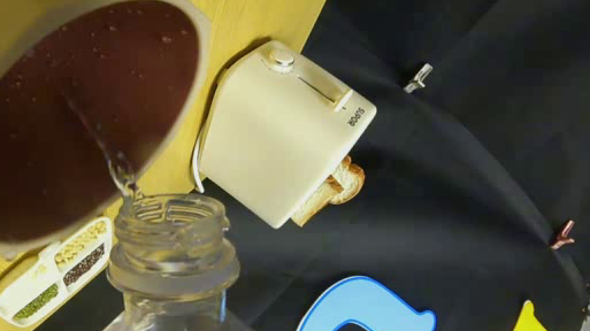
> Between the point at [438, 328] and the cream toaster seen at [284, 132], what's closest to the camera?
the cream toaster seen at [284, 132]
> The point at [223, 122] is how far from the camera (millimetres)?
around 415 millimetres
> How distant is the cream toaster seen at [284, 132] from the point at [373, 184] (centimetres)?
around 52.2 centimetres
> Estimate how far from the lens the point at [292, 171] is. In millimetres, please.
around 411 millimetres
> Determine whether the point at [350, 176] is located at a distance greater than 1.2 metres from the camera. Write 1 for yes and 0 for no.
0
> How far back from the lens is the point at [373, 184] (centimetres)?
around 86.1 centimetres
